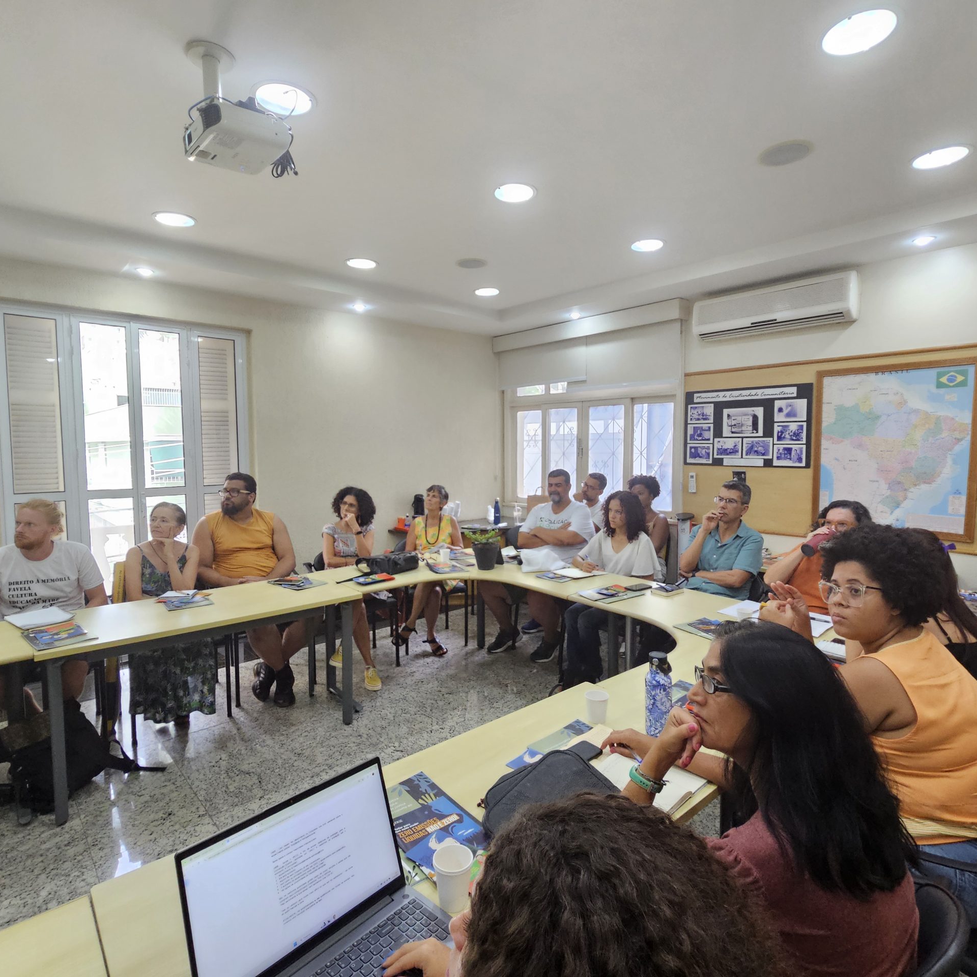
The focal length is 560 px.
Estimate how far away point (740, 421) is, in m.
4.38
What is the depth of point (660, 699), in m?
1.55
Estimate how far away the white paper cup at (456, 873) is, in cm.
99.8
